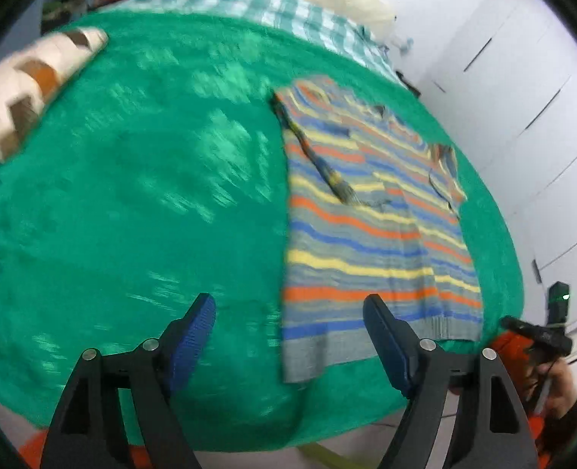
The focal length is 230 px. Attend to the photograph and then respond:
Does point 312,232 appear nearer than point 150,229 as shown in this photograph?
No

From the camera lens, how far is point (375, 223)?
240 mm

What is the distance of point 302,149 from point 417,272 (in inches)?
7.41

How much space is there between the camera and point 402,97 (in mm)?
739

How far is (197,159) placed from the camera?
0.185 m

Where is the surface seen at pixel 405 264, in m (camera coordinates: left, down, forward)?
(-0.126, 0.032, 0.230)

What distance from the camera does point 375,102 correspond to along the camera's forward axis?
50.4 centimetres

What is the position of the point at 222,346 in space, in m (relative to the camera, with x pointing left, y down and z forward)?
(0.040, 0.067, 0.126)

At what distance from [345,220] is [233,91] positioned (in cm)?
22.5

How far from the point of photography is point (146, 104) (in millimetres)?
200

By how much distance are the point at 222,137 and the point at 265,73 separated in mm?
226

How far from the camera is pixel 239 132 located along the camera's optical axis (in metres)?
0.224

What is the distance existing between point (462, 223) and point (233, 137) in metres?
0.430

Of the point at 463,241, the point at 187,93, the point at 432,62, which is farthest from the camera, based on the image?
the point at 432,62

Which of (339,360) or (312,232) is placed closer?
(339,360)

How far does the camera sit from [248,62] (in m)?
0.347

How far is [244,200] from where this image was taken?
182 mm

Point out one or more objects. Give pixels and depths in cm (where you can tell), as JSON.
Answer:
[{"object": "patterned pillow", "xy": [33, 82]}, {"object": "plaid sheet", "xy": [284, 17]}, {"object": "green bed cover", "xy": [139, 210], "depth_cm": 14.2}, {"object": "striped knit sweater", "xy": [367, 241], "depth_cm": 21.8}]
